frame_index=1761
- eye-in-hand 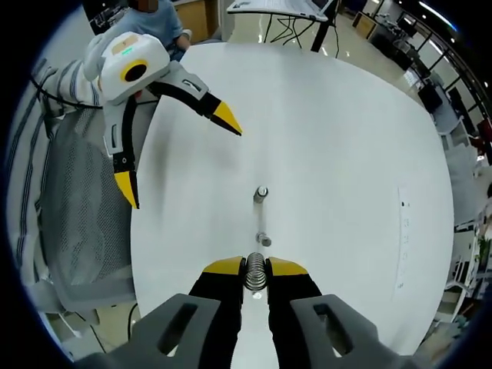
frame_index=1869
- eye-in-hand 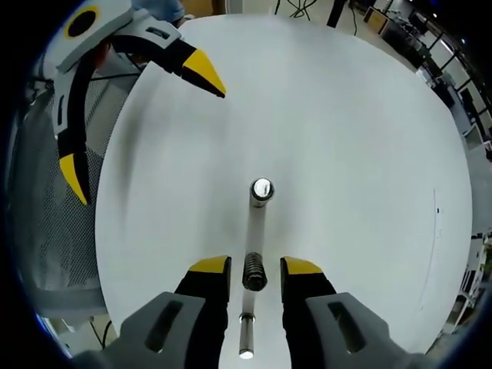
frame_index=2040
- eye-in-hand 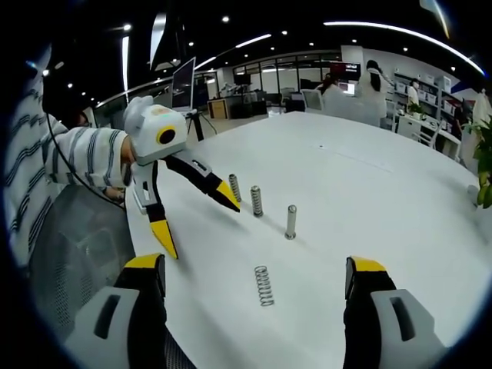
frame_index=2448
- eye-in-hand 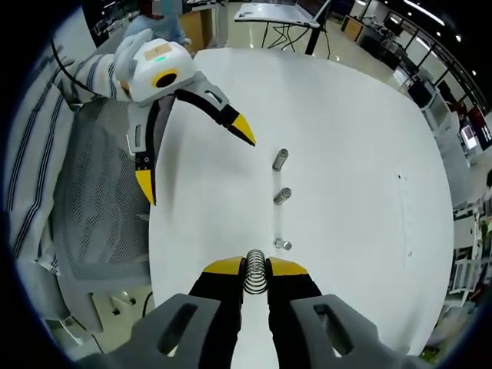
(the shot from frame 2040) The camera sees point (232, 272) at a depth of 19.8 centimetres.
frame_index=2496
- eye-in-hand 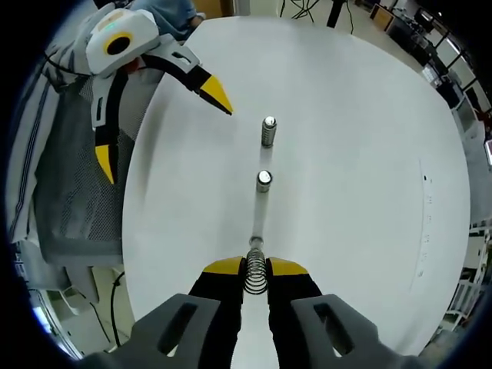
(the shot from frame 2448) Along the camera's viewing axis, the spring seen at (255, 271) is 10.5 centimetres out.
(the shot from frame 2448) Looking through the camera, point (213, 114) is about 19.8 centimetres away.
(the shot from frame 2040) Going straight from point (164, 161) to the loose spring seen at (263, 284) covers 58.4 centimetres.
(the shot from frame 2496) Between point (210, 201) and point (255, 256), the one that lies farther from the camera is point (210, 201).
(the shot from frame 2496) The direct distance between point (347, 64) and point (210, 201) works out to 40.4 centimetres.
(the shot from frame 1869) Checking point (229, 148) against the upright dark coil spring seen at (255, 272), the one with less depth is the upright dark coil spring seen at (255, 272).
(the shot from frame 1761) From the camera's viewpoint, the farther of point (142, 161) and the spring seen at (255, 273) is point (142, 161).
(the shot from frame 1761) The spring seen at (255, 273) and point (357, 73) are 62.8 centimetres apart.
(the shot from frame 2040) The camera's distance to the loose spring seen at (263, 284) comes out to 17.9 centimetres.
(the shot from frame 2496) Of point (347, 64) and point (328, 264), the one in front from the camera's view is point (328, 264).
